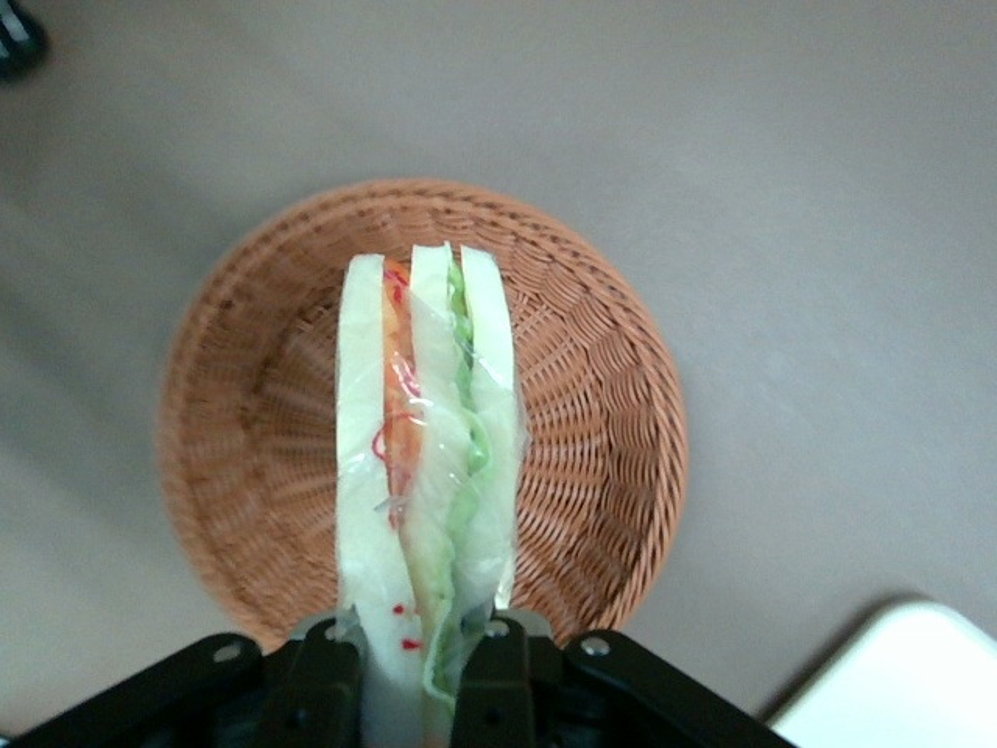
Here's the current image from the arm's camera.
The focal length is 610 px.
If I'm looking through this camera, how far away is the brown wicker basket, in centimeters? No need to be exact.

around 38 centimeters

